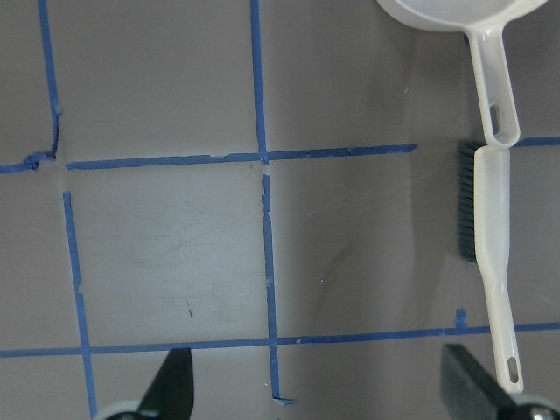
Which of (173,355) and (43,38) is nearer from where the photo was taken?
(173,355)

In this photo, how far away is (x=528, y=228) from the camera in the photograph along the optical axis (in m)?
0.50

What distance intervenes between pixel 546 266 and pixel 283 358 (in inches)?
13.92

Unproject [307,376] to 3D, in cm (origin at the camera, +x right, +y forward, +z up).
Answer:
(3.3, 53.1, -21.6)

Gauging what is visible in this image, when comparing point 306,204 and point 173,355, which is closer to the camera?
point 173,355

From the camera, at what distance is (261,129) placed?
1.576 ft

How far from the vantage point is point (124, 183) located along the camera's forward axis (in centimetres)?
48.8

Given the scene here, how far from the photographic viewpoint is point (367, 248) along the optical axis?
1.653 feet

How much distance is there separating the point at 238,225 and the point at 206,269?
70mm

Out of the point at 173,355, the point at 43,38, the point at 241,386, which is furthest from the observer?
the point at 241,386

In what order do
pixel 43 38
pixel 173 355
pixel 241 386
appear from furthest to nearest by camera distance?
pixel 241 386 → pixel 43 38 → pixel 173 355

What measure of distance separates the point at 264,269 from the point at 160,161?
0.18 metres

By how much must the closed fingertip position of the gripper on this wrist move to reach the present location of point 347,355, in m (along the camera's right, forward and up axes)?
(0.072, 0.366, -0.130)

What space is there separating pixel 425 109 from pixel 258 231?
24.6 centimetres

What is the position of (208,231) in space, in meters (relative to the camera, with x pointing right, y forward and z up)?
(-0.091, 0.499, -0.024)

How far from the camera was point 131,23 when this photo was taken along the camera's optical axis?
46.0 centimetres

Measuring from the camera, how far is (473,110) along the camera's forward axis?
480mm

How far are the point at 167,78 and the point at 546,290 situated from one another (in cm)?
53.5

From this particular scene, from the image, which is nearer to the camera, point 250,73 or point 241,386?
point 250,73

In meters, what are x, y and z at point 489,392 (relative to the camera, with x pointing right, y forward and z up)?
(0.057, 0.112, -0.050)

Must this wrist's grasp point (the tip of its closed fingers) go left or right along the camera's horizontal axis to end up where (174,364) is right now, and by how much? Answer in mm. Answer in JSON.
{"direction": "left", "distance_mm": 47}

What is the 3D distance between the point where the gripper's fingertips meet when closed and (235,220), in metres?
0.35

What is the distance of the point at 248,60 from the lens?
18.41 inches

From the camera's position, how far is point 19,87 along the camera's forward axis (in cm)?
47.0

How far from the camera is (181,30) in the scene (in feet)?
1.51

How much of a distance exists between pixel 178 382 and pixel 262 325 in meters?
0.40

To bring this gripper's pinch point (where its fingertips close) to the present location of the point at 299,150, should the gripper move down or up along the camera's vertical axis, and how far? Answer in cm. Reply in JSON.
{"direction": "up", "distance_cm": 13.0}
